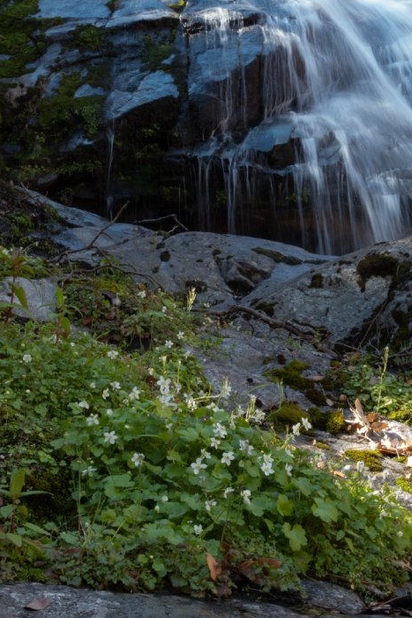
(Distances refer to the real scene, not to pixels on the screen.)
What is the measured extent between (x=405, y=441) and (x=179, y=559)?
7.57ft

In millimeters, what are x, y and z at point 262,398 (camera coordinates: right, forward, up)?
(364, 4845, -566)

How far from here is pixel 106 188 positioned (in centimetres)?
1033

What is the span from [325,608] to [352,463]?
142 centimetres

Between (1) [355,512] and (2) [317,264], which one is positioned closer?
(1) [355,512]

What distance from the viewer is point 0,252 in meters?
5.98

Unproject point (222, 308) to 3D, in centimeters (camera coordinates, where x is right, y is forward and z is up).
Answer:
(16, 698, 1)

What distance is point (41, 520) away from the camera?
277 cm

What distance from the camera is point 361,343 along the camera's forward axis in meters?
6.28

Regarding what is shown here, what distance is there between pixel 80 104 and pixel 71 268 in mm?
4627

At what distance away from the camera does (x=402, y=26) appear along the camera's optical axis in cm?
1327

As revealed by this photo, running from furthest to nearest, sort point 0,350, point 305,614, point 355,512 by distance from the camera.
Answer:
point 0,350, point 355,512, point 305,614

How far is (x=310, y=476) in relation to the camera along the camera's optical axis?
2963mm

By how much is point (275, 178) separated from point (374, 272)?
364 cm

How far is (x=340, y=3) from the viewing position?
13324 mm

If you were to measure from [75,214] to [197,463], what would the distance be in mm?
7080

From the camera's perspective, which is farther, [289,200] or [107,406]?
[289,200]

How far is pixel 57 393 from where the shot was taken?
354 cm

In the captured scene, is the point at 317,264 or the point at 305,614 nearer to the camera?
the point at 305,614

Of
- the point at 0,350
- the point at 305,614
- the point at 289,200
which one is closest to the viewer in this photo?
the point at 305,614

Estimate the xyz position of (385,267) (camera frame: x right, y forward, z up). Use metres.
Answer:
(1.65, 6.81, 0.38)

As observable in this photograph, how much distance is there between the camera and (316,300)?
681cm

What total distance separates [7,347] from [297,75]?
342 inches
